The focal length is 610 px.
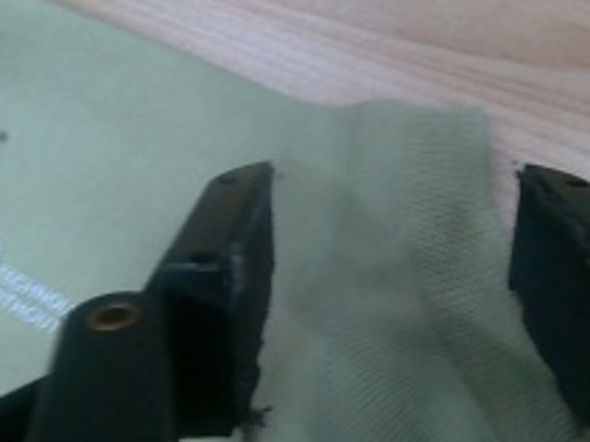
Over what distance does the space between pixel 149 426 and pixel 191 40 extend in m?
0.10

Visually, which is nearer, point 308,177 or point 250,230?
point 250,230

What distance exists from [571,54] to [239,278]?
99 mm

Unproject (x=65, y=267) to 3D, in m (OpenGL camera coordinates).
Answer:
(-0.047, -0.009, -0.130)

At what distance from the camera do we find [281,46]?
137mm

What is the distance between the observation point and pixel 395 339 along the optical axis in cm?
10.5

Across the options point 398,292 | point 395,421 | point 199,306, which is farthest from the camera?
point 398,292

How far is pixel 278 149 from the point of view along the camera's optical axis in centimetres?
13.1

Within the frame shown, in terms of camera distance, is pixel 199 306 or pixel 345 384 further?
pixel 345 384

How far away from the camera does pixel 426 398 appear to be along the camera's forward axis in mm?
97

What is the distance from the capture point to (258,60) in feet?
0.45

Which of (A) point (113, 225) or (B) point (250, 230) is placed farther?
(A) point (113, 225)

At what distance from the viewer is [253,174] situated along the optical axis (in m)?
0.10

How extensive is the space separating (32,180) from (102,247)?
2.3 centimetres

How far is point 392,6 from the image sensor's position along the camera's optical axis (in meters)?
0.14

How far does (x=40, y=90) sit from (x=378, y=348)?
0.09m

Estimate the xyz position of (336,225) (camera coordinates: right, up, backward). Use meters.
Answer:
(0.009, -0.001, -0.122)

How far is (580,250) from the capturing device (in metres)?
0.08

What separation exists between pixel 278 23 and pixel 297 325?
0.235ft

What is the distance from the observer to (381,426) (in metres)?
0.10

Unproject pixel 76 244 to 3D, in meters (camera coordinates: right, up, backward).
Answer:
(-0.045, -0.005, -0.131)

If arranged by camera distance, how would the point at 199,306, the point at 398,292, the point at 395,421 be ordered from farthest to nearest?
the point at 398,292 > the point at 395,421 > the point at 199,306

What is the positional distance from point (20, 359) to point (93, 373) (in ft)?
0.25
